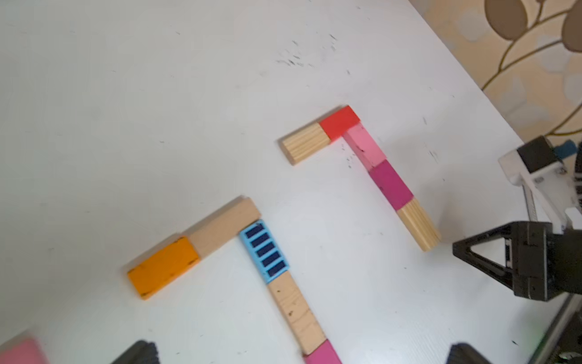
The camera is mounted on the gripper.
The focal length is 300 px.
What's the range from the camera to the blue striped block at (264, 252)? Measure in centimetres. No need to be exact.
31
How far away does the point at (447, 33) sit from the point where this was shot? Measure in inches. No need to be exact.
24
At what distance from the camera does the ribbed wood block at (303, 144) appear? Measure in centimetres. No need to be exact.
37
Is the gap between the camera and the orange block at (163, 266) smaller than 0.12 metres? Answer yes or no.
No
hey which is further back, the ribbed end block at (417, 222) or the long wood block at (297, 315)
ribbed end block
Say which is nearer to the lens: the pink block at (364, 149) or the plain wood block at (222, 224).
plain wood block
